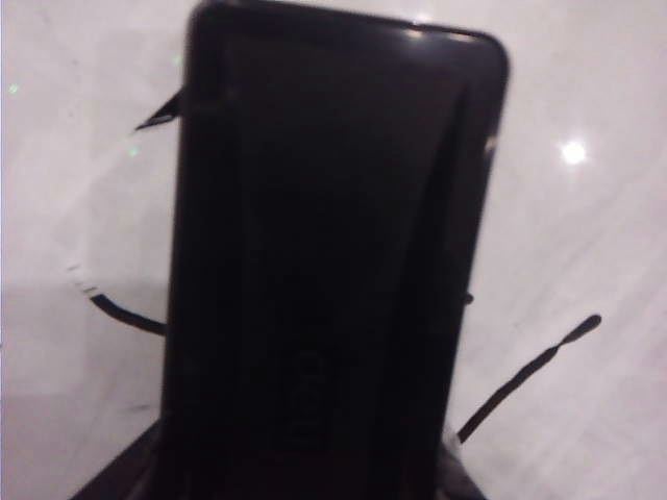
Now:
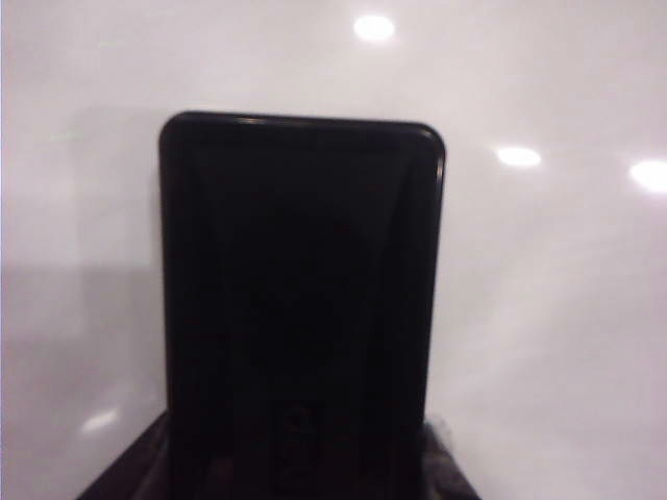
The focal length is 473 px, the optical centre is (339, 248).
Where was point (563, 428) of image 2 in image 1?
out of view
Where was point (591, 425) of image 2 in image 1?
out of view
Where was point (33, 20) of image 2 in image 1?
out of view
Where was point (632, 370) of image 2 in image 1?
out of view
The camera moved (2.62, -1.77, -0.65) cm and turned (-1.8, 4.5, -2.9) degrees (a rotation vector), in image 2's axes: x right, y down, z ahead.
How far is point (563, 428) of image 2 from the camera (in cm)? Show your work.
In image 1: out of view, so can't triangulate
Estimated depth ~ 13.2 cm
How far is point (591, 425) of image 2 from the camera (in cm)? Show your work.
In image 1: out of view, so can't triangulate
Estimated depth ~ 13.2 cm
